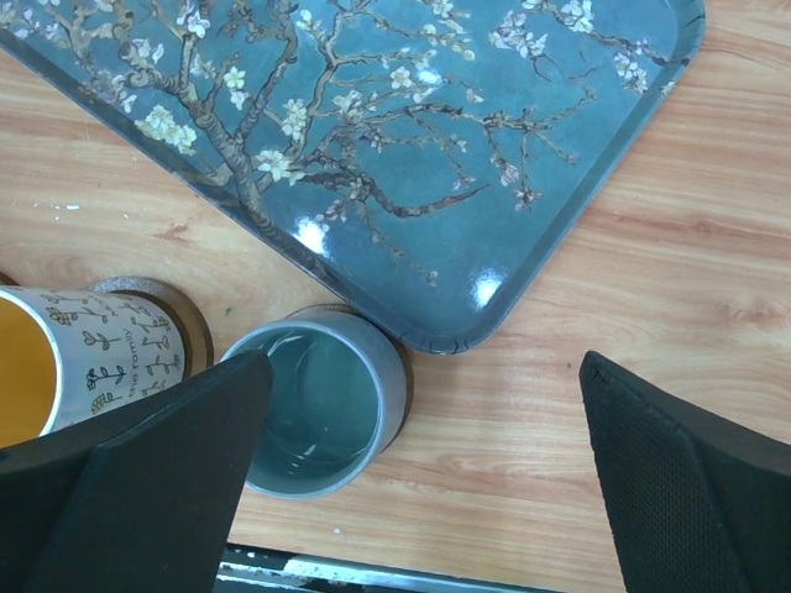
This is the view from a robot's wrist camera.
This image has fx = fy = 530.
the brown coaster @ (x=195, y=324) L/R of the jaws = left
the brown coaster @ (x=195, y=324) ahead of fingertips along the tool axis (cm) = 13.1
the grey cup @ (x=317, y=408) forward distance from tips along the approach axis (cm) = 8.5
